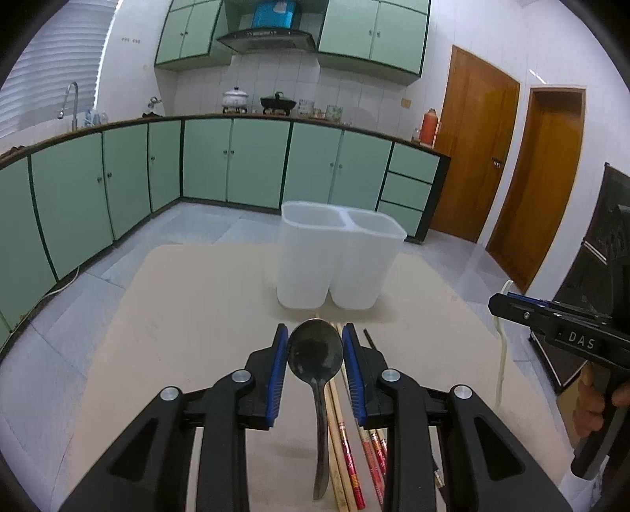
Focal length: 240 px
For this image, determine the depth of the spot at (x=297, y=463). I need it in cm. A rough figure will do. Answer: That's 15 centimeters.
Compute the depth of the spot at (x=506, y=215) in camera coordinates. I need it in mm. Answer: Somewhere near 1897 millimeters.
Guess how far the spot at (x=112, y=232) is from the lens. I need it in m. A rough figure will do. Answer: Around 1.07 meters.
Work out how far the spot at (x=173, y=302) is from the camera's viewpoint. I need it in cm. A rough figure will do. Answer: 28 centimeters from the camera.
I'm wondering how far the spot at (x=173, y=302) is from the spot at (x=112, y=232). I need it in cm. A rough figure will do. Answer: It's about 135 centimeters.
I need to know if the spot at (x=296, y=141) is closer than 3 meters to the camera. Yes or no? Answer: yes
